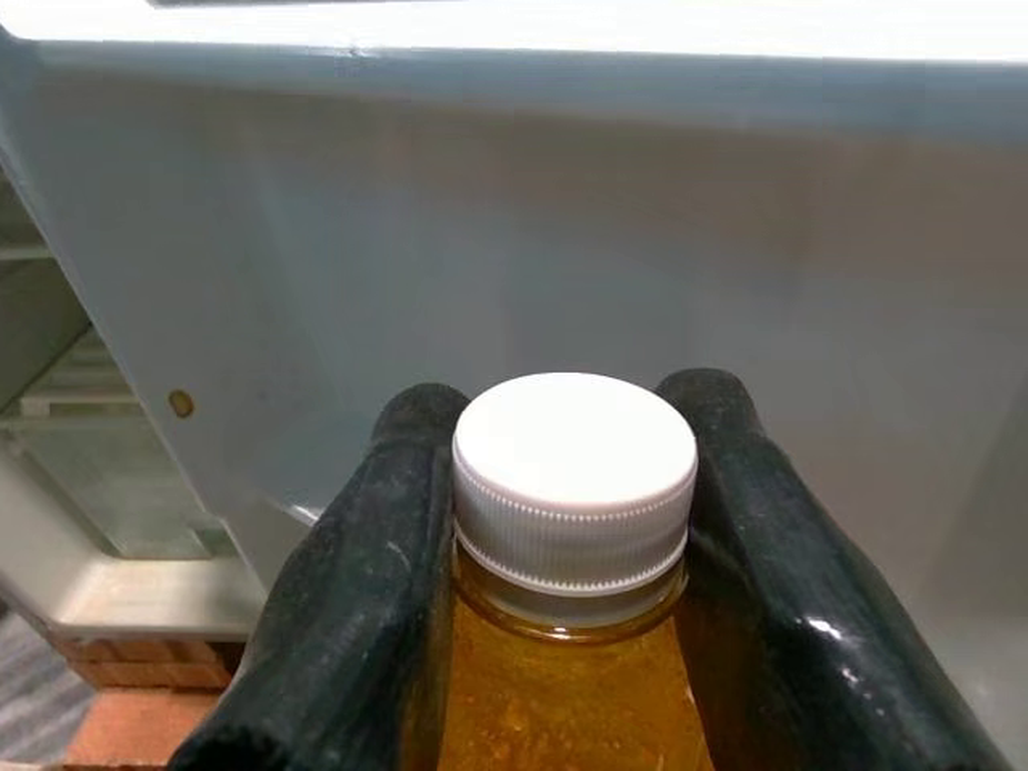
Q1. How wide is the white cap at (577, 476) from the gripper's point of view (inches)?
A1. 1.0 in

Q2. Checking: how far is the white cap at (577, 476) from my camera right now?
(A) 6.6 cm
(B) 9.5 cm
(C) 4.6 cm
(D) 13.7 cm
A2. (A)

